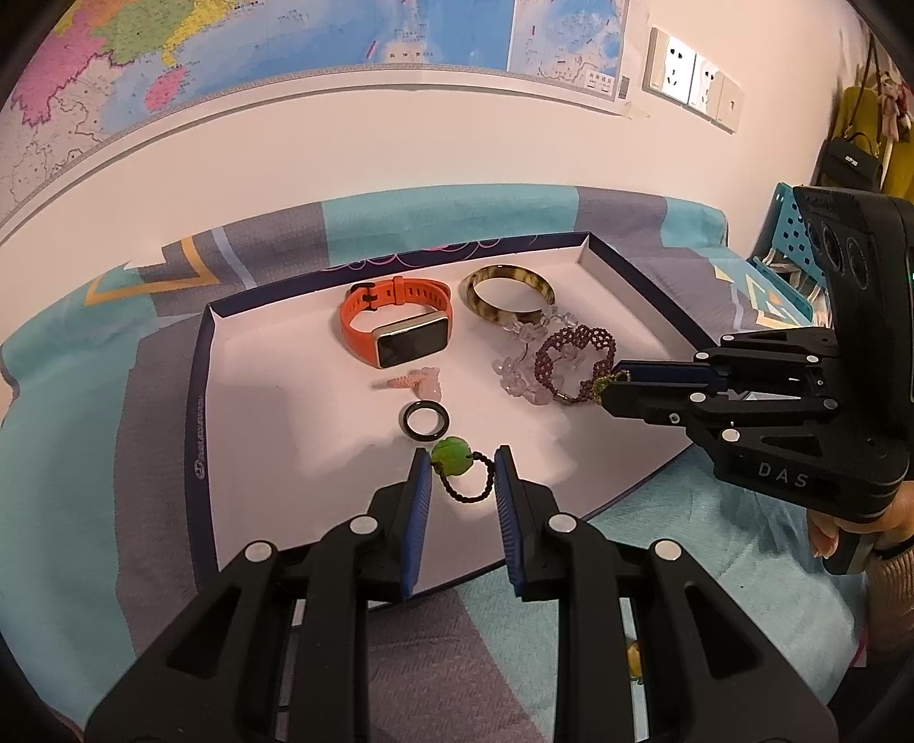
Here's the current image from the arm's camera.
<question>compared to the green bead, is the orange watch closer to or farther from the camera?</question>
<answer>farther</answer>
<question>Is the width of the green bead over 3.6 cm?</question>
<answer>no</answer>
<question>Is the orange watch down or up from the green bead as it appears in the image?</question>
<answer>up</answer>
